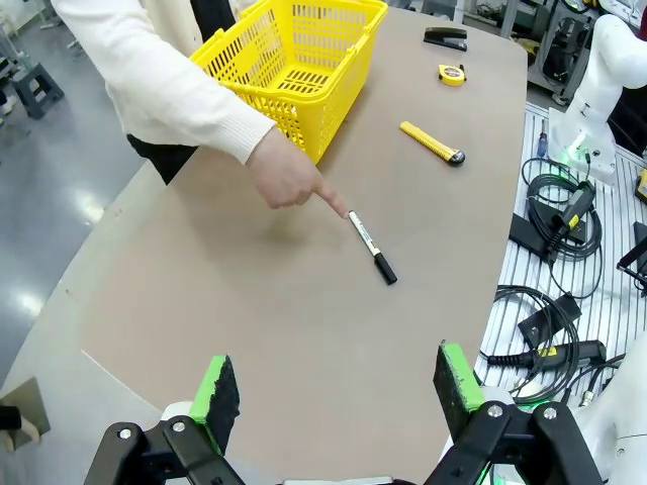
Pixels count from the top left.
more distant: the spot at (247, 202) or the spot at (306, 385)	The spot at (247, 202)
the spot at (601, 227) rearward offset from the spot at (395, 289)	17.2 centimetres
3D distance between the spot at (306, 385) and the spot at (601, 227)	76.4 centimetres
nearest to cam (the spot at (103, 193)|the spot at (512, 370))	The spot at (512, 370)
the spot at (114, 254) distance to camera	158.1 centimetres
